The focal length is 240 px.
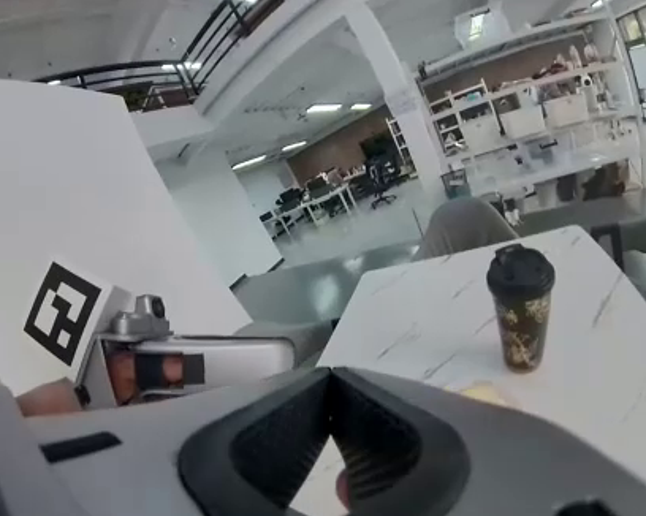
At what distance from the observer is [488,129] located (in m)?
1.646

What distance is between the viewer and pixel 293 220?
5.691m

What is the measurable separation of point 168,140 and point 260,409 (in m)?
3.583

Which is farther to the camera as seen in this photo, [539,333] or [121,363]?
[539,333]

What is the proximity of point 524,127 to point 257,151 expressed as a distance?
4721 mm

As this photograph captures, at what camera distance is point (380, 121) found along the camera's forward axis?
502.9cm

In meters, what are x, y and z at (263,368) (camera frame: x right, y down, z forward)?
(-0.039, 0.073, 0.148)

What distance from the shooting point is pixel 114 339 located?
113 millimetres

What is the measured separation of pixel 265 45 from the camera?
199.3 centimetres

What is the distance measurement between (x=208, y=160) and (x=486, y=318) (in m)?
4.820

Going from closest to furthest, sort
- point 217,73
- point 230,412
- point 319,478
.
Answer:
point 230,412
point 319,478
point 217,73

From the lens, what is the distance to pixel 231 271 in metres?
4.073

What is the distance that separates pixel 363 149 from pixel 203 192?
360.8cm

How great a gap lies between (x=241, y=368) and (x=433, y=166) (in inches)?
88.69

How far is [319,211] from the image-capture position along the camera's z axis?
5742 millimetres

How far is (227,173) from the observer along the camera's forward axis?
14.095 ft

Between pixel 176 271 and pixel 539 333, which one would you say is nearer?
pixel 539 333

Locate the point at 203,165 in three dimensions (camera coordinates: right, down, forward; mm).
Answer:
(-2207, -1701, 4000)

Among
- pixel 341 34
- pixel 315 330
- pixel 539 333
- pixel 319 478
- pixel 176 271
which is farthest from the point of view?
pixel 341 34

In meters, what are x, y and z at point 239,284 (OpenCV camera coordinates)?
(-1.465, 0.461, 4.093)

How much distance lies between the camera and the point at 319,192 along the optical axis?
5465 millimetres

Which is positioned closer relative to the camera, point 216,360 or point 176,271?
point 216,360

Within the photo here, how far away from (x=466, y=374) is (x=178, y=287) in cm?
116.4
